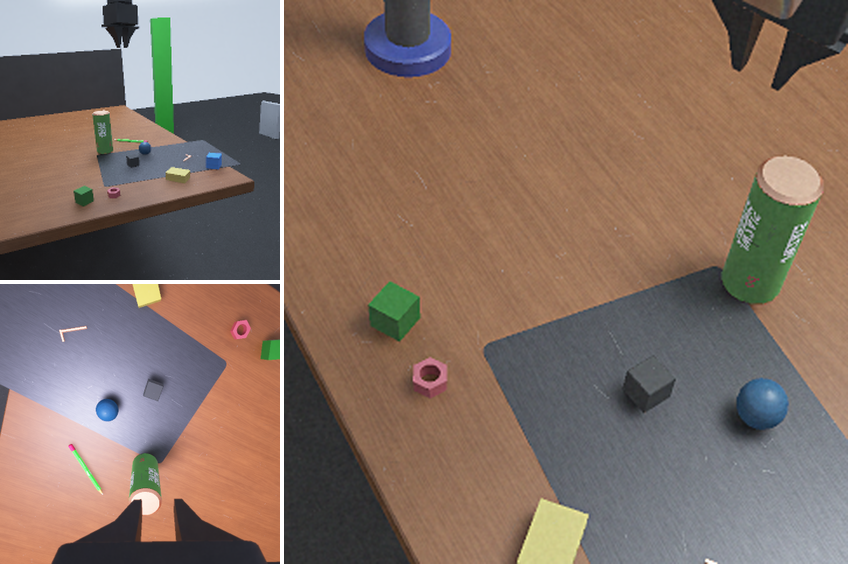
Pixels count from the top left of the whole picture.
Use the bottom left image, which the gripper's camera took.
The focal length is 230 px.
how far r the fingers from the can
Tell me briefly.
My estimate: 23.0cm.
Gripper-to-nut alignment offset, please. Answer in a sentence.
Move 14.5cm to the right and 10.1cm up.
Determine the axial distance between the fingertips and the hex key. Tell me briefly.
Looks like 30.8cm.
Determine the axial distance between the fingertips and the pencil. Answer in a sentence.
I'd say 30.2cm.
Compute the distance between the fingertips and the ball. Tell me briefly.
About 28.7cm.
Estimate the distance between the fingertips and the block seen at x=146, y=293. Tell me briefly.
About 33.4cm.
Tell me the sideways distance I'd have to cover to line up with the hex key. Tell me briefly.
Close to 13.7cm to the left.
